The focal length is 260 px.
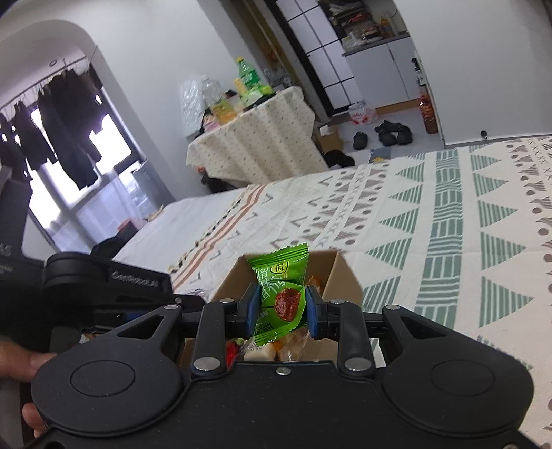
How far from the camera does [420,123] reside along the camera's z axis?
6.019 ft

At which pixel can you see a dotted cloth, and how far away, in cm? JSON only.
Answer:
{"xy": [255, 145], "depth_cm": 97.2}

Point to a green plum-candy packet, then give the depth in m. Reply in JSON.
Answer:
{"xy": [281, 272], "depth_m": 0.143}

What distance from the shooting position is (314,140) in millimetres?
2133

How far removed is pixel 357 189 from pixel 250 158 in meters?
0.525

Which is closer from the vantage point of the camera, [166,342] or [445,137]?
[166,342]

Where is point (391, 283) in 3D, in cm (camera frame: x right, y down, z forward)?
(14.7, 7.6, 32.3)

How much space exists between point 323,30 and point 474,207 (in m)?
3.245

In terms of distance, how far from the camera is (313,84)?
3.108 m

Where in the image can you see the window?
[116,144]

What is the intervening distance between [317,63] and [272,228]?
315.2 cm

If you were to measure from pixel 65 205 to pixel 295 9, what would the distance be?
3596 mm

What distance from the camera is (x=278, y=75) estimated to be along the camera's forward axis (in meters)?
2.956

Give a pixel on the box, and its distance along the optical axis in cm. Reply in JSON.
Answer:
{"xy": [345, 272], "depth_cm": 26.9}

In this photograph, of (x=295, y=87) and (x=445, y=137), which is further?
(x=445, y=137)

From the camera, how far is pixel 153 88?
152.0 cm

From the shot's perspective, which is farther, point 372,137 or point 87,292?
point 372,137

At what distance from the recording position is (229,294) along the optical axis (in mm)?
332

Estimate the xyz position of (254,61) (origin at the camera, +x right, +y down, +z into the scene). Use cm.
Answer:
(-22.9, -130.6, 173.2)

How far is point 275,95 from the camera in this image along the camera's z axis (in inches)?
37.08

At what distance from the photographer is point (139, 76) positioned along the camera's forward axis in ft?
4.643
